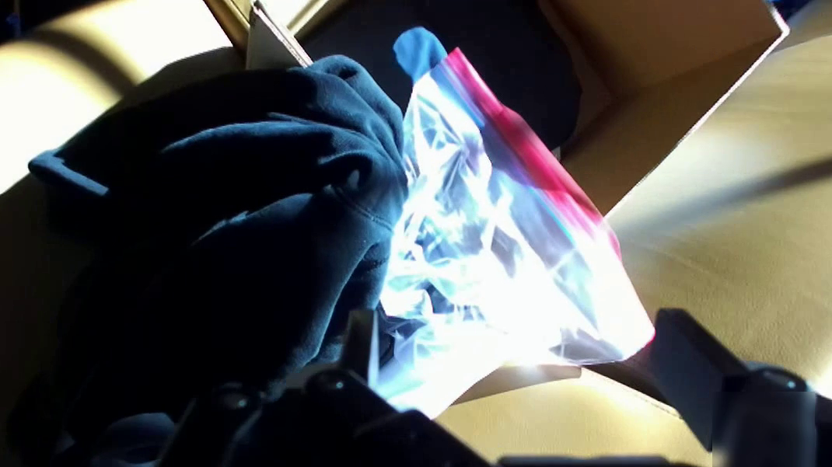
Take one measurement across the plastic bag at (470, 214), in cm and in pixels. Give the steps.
Physical span ≈ 23.0 cm
Edge pixels: (415, 83), (531, 359)
Apparent span = √((531 − 415)² + (359 − 83)²) = 299 px
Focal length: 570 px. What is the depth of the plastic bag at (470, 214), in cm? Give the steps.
Distance from the camera = focal length × physical span / apparent span = 570 × 23.0 / 299 = 43.8 cm
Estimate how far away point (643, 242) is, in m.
0.52
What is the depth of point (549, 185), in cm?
43.6
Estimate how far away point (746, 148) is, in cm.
55.7
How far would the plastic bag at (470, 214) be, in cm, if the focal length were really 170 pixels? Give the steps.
Distance from the camera = focal length × physical span / apparent span = 170 × 23.0 / 299 = 13.1 cm
